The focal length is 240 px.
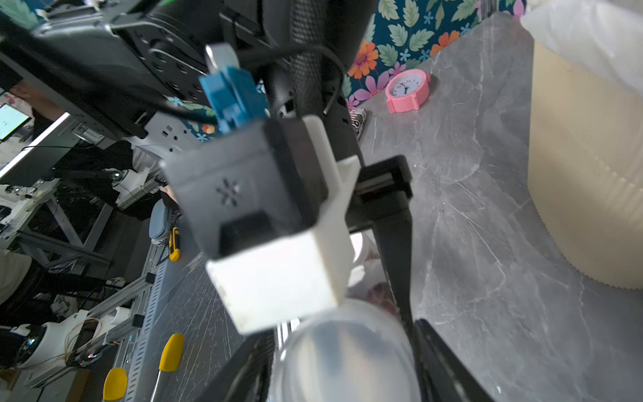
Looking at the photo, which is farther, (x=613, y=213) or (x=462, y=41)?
(x=462, y=41)

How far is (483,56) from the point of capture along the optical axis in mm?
566

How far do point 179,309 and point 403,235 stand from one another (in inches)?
29.34

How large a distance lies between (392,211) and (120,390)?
930mm

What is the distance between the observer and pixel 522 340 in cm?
28.7

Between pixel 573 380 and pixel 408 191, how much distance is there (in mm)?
323

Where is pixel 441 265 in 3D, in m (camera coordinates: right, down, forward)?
(0.199, 0.100, 0.378)

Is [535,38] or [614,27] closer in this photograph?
[614,27]

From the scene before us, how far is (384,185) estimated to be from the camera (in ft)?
0.446

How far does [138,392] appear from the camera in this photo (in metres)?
0.601

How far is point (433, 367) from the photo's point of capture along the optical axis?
0.230 feet

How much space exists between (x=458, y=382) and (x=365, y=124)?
648 mm

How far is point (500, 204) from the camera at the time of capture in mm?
377

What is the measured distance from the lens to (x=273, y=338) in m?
0.103

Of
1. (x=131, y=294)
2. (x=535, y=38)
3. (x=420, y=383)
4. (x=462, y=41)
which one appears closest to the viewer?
(x=420, y=383)

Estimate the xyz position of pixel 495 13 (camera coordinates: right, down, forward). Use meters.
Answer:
(0.489, -0.490, 0.625)

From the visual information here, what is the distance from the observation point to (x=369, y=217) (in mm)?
134

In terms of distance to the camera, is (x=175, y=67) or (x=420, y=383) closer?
(x=420, y=383)

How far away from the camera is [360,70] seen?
709 millimetres

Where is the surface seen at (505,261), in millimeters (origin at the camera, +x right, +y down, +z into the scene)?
(274, 85, 335)

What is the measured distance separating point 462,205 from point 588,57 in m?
0.309

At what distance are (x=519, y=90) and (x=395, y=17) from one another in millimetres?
369

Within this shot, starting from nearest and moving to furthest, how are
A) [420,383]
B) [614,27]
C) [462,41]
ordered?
[420,383]
[614,27]
[462,41]
